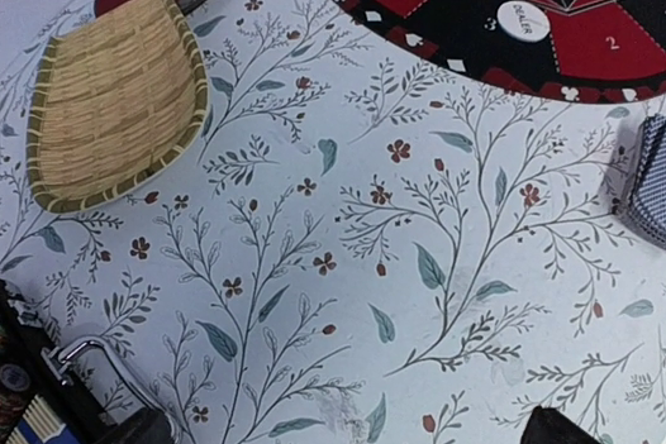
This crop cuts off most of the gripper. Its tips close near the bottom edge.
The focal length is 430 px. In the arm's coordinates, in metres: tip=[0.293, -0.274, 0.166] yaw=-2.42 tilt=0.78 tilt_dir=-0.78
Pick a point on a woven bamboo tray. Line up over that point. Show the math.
Woven bamboo tray: pixel (119, 104)
Going straight down, the gripper lands at: (364, 394)
Gap right in the image ~ -0.202 m
Gap up in the image ~ 0.216 m
Image right, in the arm's axes = (cos(yaw), sin(yaw)) = (cos(-2.42), sin(-2.42)) = (-0.751, -0.661)
Image up, in the arm's axes = (-sin(yaw), cos(yaw)) = (0.661, -0.751)
Move = gap right * image right + gap up * image up = -0.202 * (-0.751, -0.661) + 0.216 * (0.661, -0.751) = (0.294, -0.029) m
Target = tip + move = (0.293, -0.274) + (0.294, -0.029) = (0.587, -0.303) m
Distance to move = sqrt(0.294**2 + (-0.029)**2) = 0.295 m
Lined up already (within 0.02 m)? 0.295 >= 0.02, so no
